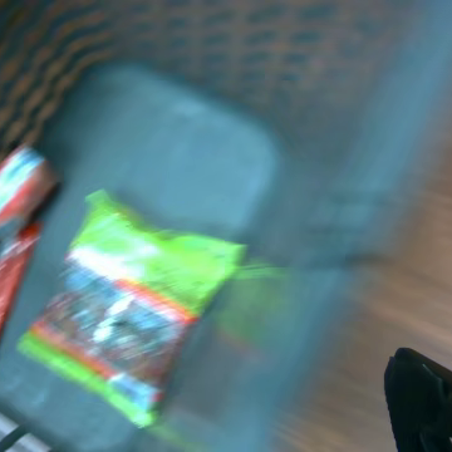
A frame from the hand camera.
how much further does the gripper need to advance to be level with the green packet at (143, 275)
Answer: 241 mm
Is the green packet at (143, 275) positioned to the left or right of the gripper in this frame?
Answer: left
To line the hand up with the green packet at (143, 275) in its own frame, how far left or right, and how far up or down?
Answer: left by 37 mm / down by 129 mm
